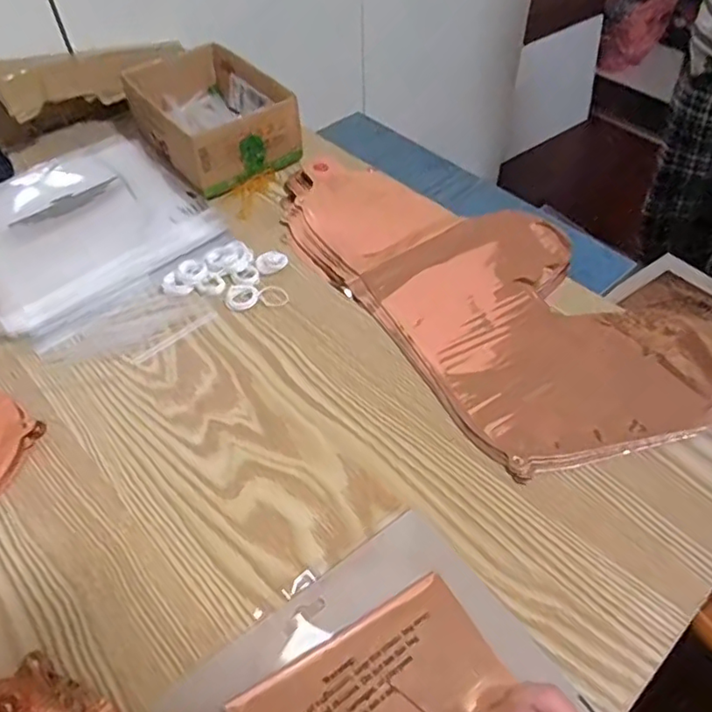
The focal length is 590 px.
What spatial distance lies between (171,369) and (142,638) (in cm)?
20.4

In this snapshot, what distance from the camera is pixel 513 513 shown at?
0.390m

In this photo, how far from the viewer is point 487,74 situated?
1.406 metres

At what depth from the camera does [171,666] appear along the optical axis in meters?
0.337

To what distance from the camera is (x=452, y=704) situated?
1.023 feet

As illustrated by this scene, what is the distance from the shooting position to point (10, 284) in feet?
1.752

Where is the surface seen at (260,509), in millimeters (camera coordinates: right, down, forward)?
(-64, 103, 396)

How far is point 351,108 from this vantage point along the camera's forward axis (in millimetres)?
1173

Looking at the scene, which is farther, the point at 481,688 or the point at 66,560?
the point at 66,560

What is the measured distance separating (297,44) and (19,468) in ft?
3.279

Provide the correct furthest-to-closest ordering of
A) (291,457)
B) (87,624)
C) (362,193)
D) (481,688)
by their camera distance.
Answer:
(362,193) → (291,457) → (87,624) → (481,688)

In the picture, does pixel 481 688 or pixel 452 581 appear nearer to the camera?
pixel 481 688

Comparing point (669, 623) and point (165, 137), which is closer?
point (669, 623)

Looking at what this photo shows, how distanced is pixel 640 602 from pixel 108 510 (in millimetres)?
343

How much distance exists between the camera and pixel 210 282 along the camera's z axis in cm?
53.4

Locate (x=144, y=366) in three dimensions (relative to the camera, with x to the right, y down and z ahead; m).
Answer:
(-0.171, 0.009, 0.479)

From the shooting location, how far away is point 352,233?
0.568 meters

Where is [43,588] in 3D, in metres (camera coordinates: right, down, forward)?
(-0.194, 0.144, 0.368)

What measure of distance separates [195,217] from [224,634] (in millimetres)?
397

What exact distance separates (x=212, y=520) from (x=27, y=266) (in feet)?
1.071

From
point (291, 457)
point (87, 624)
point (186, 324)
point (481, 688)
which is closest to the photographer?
point (481, 688)

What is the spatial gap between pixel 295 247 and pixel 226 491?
0.833 ft

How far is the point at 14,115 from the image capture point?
2.129ft
